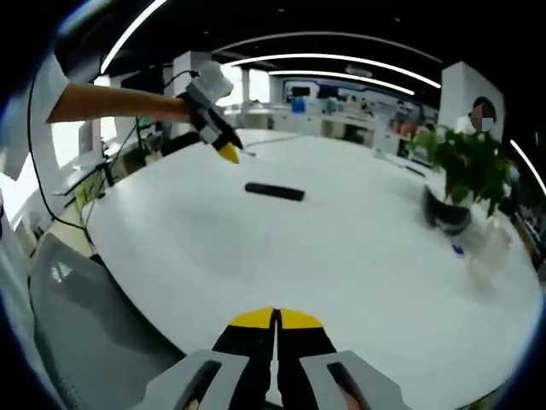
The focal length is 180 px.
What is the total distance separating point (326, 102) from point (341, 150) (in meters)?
2.963

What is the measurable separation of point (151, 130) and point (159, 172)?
1738 millimetres

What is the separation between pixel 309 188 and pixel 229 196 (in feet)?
0.684

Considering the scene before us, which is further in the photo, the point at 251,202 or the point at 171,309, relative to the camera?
the point at 251,202

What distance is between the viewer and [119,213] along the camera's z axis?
0.381 metres

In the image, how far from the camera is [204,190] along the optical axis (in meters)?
0.464

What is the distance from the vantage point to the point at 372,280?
24.1 cm

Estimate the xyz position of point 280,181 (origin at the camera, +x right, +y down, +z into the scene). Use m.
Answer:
(0.018, -0.109, 0.498)

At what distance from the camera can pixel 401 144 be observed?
1.931 meters

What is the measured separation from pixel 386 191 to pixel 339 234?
289 millimetres

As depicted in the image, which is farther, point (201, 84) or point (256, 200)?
point (256, 200)

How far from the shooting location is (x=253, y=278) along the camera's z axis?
25.3cm

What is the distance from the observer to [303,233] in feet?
1.079

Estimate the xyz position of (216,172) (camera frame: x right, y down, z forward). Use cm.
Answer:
(-18.8, -15.9, 55.8)

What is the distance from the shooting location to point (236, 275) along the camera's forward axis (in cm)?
25.5

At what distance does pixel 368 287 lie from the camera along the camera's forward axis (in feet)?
0.764

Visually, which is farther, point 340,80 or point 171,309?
point 340,80
